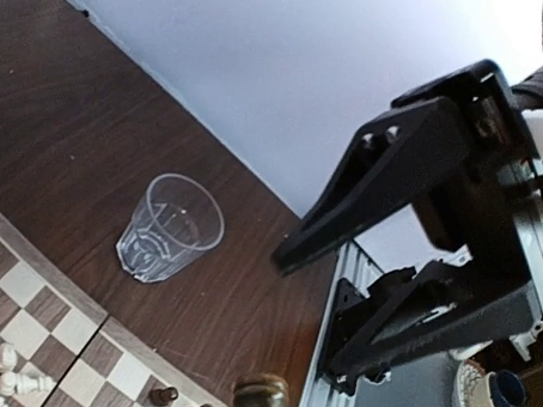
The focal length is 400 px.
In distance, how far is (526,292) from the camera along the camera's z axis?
122 millimetres

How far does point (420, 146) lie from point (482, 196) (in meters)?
0.033

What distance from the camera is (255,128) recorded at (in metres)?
0.668

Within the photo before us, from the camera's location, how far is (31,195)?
354mm

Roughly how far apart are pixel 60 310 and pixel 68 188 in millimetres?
152

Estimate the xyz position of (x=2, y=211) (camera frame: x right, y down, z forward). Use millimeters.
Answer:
(-252, 5, 322)

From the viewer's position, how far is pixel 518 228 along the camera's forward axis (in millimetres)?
119

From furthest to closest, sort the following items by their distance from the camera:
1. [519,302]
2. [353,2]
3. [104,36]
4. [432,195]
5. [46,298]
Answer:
1. [104,36]
2. [353,2]
3. [46,298]
4. [432,195]
5. [519,302]

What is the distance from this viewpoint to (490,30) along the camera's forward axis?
498 mm

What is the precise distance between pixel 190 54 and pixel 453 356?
2.549 ft

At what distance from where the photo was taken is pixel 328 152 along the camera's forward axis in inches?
25.72

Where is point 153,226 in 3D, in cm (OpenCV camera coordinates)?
(-10.2, 2.0, 33.8)

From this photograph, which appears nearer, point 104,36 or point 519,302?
point 519,302

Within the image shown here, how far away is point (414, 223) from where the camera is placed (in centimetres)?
70.5

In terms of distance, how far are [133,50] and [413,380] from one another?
2.491ft

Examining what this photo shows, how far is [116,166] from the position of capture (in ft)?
1.500

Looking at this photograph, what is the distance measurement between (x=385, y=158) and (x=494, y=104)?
0.046 metres

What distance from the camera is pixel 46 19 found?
1.689ft

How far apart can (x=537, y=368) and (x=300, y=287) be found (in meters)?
2.845

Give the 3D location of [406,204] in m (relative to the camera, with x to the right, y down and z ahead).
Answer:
(0.043, 0.000, 0.123)

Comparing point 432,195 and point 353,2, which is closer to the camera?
point 432,195

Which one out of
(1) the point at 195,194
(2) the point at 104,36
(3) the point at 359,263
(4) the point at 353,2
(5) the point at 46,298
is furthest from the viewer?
(3) the point at 359,263
